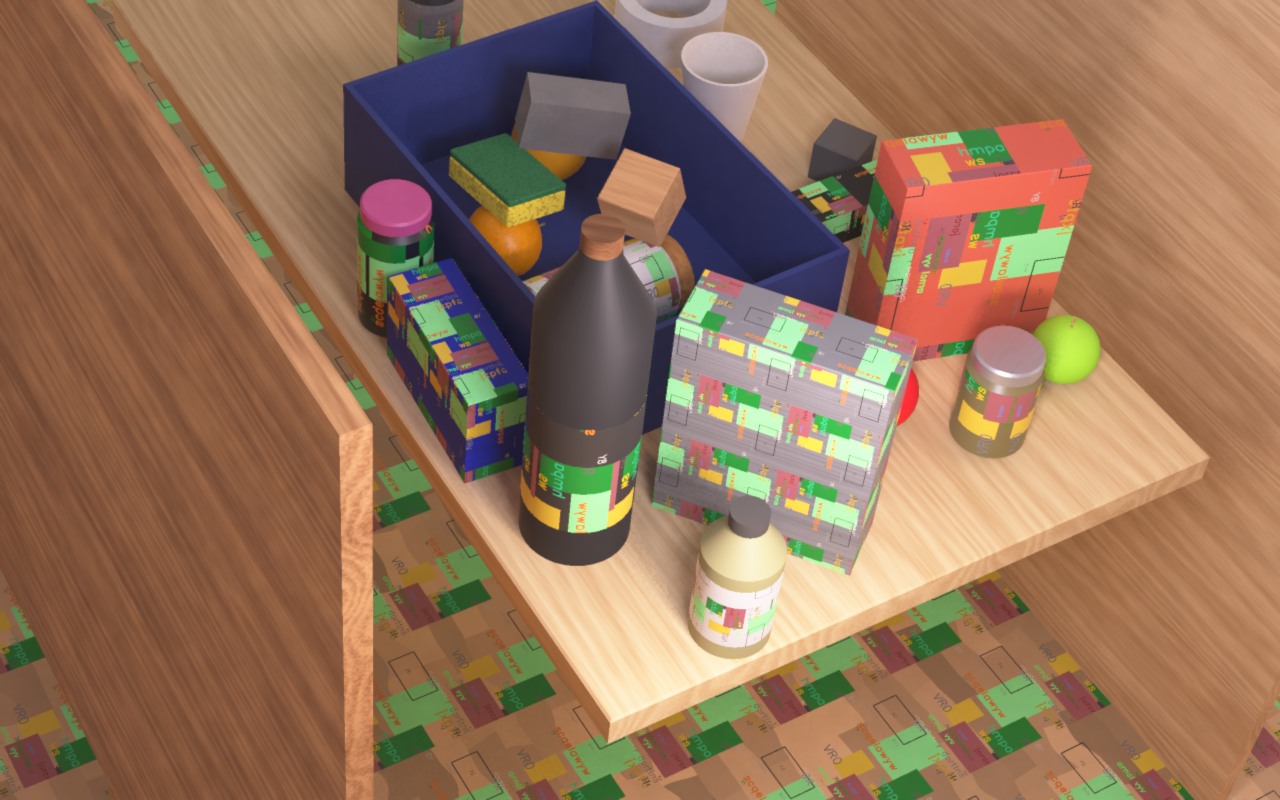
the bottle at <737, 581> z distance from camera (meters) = 1.60
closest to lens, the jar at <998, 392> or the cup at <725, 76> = jar
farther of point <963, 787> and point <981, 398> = point <963, 787>
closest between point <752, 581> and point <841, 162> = point <752, 581>
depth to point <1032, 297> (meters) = 1.89
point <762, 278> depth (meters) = 1.94
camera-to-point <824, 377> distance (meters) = 1.60
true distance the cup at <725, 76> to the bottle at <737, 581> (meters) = 0.65
